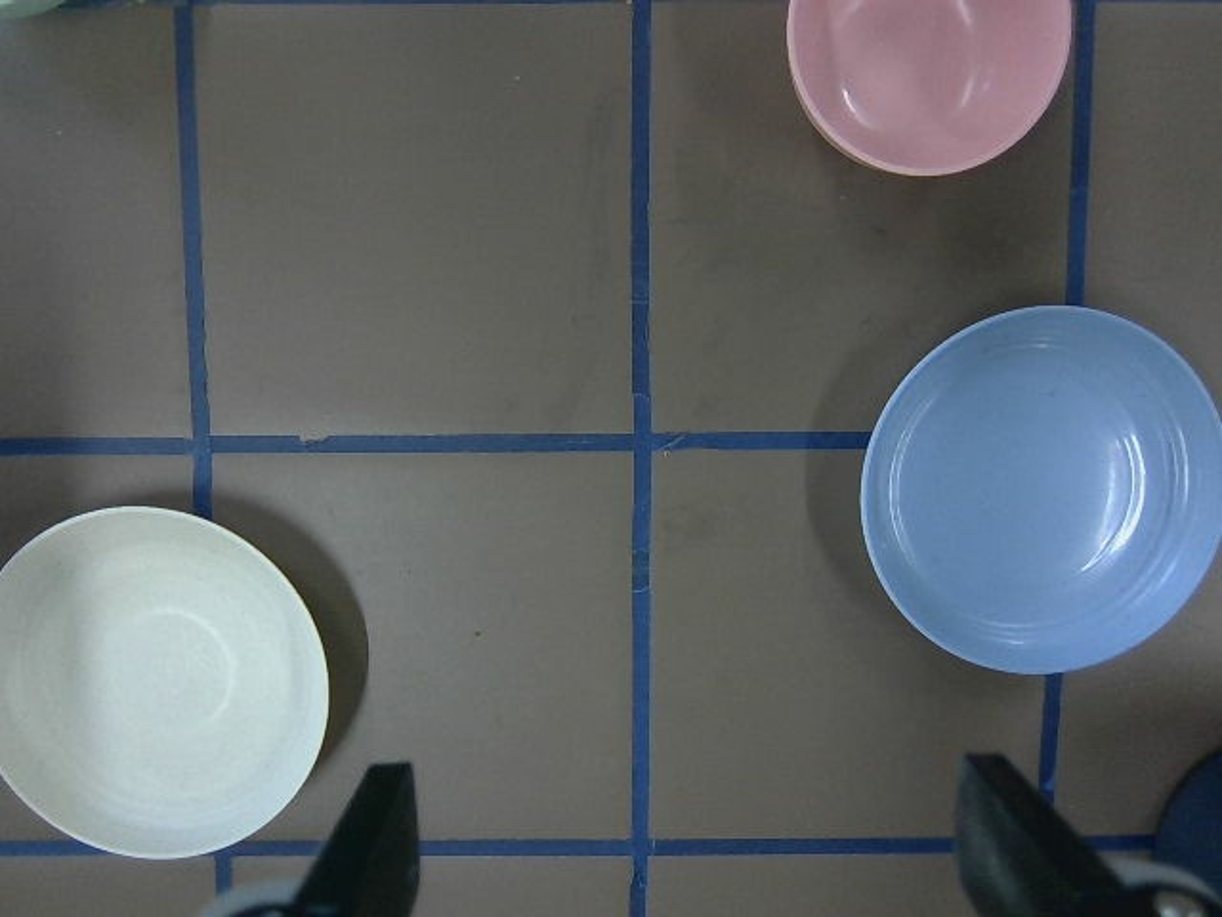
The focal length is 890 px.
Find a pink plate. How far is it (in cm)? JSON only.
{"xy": [919, 86], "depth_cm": 46.9}
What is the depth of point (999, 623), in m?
0.50
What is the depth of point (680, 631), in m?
0.51
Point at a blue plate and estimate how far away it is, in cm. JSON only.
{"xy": [1041, 478], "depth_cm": 49.6}
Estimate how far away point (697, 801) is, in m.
0.52
